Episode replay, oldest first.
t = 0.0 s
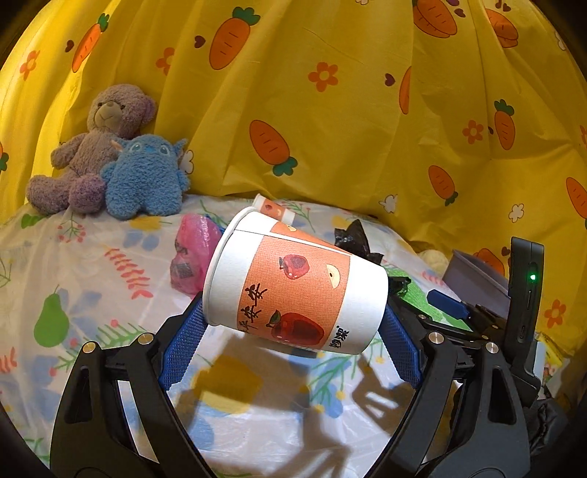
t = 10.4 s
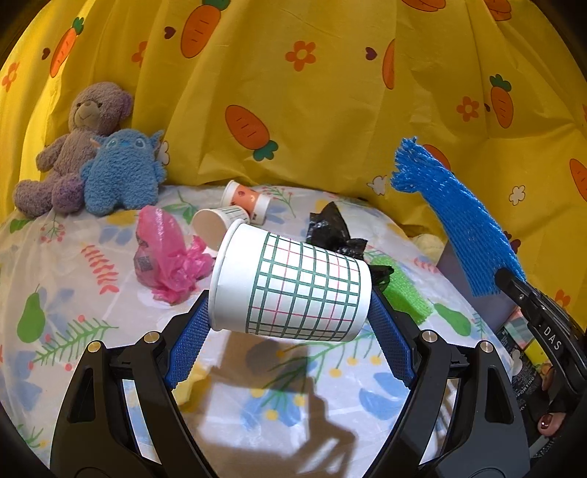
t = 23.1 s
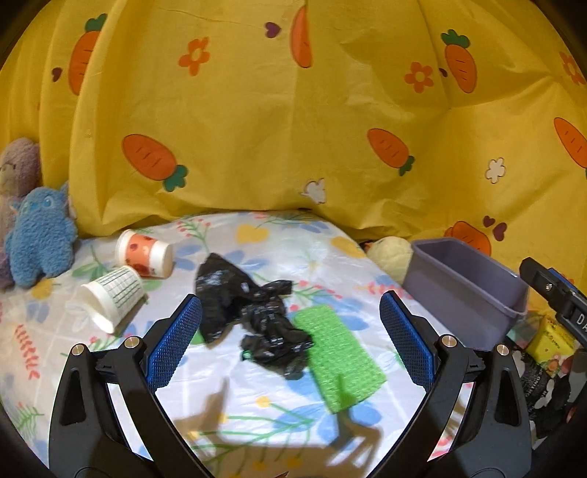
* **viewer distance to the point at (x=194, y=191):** 437 millimetres
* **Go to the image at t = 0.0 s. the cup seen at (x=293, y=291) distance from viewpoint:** 92 millimetres
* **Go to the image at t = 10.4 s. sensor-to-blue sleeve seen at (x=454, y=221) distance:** 167 millimetres
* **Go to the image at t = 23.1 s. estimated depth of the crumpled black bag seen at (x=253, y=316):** 228 millimetres
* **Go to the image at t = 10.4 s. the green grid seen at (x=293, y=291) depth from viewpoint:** 98 millimetres
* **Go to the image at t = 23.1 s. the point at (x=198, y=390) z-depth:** 164 millimetres
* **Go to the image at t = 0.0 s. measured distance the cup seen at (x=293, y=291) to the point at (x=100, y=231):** 383 millimetres
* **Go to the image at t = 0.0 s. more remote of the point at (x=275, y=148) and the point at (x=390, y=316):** the point at (x=275, y=148)
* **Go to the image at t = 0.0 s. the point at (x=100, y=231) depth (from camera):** 283 millimetres
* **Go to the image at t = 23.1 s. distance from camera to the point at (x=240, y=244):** 394 millimetres
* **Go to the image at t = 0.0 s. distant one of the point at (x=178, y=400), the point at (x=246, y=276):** the point at (x=178, y=400)
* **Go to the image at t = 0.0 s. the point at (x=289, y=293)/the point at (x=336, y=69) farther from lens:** the point at (x=336, y=69)
